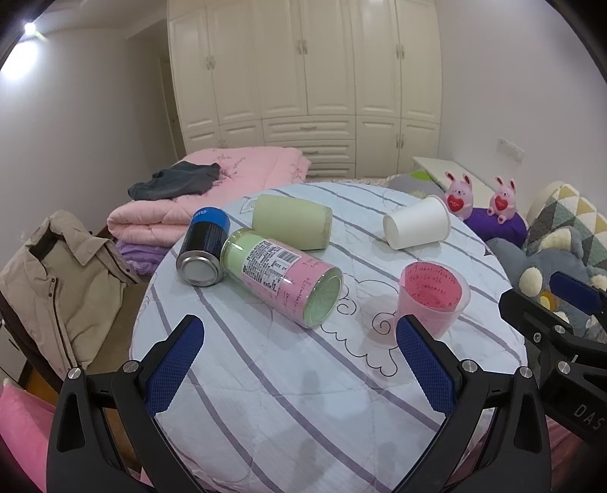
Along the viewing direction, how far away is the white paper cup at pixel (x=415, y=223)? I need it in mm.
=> 293
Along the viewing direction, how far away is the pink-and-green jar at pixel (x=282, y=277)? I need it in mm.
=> 216
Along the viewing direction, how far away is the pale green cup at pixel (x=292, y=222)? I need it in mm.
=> 307
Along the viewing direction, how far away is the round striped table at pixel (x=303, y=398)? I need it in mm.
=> 173
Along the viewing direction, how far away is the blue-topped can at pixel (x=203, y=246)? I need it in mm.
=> 273
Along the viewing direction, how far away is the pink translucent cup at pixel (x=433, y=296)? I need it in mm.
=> 201
